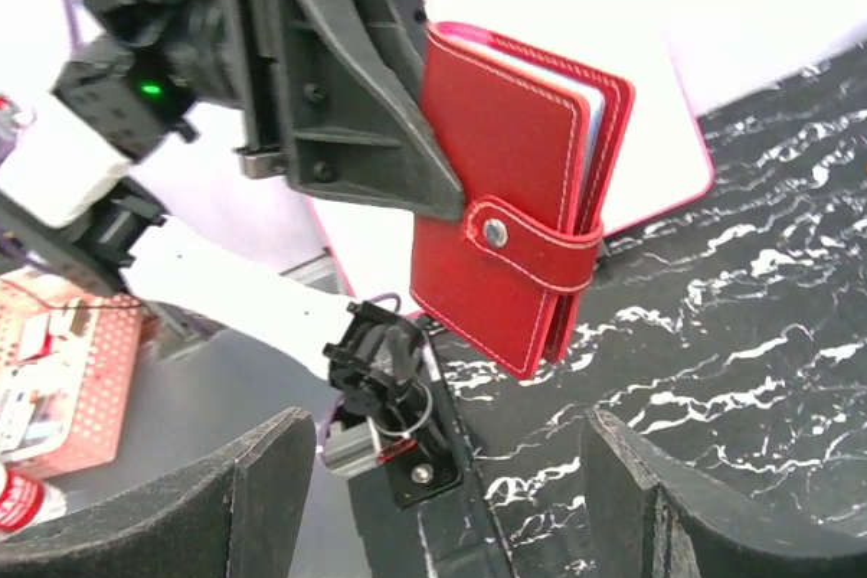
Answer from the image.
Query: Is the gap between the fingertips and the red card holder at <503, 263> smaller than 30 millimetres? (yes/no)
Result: no
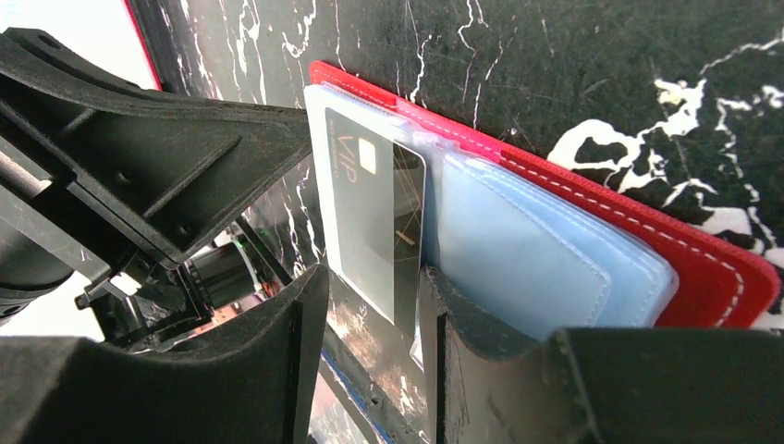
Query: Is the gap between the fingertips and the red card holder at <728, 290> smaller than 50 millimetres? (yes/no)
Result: no
